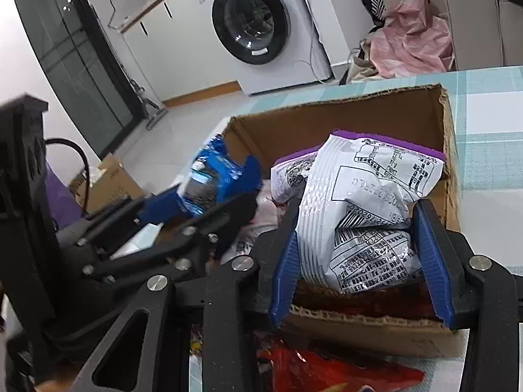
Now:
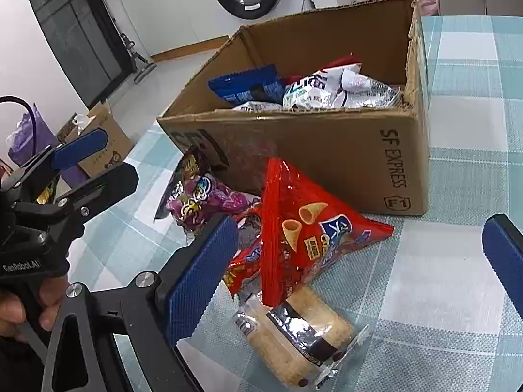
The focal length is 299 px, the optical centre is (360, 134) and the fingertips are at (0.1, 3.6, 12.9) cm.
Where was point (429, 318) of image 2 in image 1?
out of view
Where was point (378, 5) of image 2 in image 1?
[398, 95]
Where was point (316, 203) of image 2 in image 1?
[335, 386]
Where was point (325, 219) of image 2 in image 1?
out of view
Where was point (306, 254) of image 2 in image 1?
out of view
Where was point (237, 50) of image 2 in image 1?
[236, 144]
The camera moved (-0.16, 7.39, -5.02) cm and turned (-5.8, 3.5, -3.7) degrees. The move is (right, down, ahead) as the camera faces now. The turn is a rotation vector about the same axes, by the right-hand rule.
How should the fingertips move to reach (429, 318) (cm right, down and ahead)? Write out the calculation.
Match in image 1: out of view, so can't triangulate
Depth ≈ 16.2 cm
Right of the camera ≈ 4.4 cm
Down from the camera ≈ 11.8 cm
From the fingertips = (right, down, depth) − fingertips = (4.4, 11.8, 16.2) − (0.1, 3.6, 12.9) = (4.3, 8.2, 3.3) cm
Between the fingers? no
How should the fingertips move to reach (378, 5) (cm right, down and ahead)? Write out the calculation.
Match in image 1: (398, 95)
Lens distortion: too large to triangulate
Depth ≈ 26.5 cm
Right of the camera ≈ 1.8 cm
Down from the camera ≈ -12.3 cm
From the fingertips = (right, down, depth) − fingertips = (1.8, -12.3, 26.5) − (0.1, 3.6, 12.9) = (1.7, -15.9, 13.6) cm
Between the fingers? no
